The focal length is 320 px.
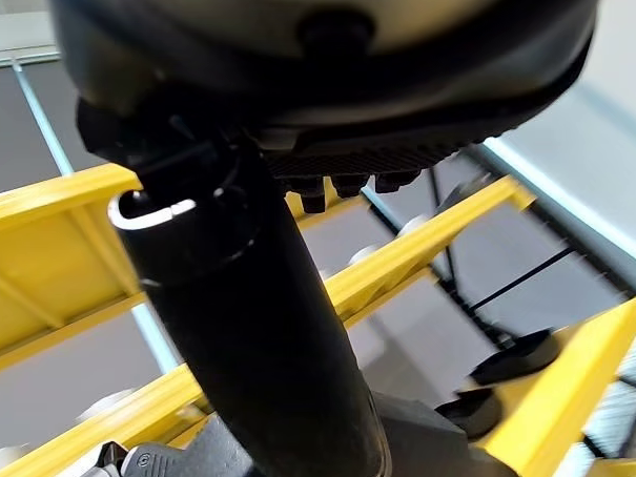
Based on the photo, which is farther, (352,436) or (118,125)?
(352,436)

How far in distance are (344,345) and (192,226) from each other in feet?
0.171

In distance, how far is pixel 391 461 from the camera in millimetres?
108

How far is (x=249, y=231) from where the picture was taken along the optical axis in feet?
0.212

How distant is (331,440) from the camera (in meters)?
0.083

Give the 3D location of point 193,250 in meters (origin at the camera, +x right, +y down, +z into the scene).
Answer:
(-0.024, 0.002, 0.061)

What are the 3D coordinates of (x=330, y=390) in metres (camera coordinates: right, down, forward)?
(0.003, 0.040, 0.081)

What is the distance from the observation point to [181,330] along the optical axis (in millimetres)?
68

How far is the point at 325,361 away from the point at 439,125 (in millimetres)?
60

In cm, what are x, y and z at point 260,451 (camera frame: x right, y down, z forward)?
(-1.5, 5.5, 8.0)

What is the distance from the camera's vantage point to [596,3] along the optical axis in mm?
55

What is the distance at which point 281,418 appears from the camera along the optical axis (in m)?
0.076

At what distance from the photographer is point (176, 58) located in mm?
52

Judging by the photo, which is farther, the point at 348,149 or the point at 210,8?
the point at 348,149

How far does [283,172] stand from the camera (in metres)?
0.082

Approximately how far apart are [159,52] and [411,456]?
0.139m

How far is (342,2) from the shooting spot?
5.1cm

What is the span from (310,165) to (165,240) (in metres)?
0.037

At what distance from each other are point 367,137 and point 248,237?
0.032 meters

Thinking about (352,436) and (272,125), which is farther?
(352,436)
